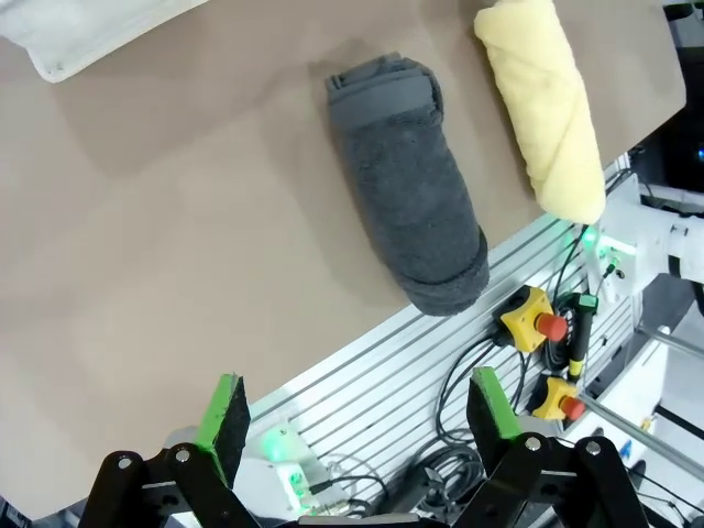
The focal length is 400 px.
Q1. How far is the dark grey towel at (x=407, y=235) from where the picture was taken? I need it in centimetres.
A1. Approximately 29 cm.

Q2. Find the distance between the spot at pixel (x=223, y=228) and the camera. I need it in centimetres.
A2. I'd say 29 cm.

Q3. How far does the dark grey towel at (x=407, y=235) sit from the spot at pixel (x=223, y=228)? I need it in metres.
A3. Roughly 0.14 m in a straight line.

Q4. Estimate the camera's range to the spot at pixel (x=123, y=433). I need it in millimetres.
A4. It's roughly 295 mm from the lens.

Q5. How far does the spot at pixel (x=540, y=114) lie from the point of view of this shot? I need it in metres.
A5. Roughly 0.31 m from the viewpoint.

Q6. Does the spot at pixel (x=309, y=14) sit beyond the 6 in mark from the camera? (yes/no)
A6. Yes

